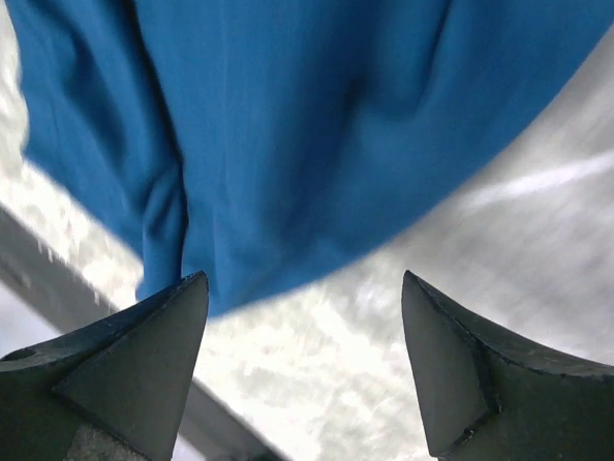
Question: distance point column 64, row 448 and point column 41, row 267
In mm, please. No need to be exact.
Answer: 347 millimeters

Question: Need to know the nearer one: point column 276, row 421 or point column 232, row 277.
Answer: point column 232, row 277

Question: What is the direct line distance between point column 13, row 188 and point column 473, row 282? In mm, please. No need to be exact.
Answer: 332 millimeters

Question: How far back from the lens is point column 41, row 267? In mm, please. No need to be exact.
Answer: 358 millimeters

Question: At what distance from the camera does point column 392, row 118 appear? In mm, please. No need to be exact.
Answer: 127 millimeters

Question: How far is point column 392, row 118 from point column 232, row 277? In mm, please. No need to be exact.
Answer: 100 millimeters

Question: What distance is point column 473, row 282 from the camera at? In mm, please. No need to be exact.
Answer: 171 millimeters

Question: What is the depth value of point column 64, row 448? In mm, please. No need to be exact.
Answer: 69 millimeters

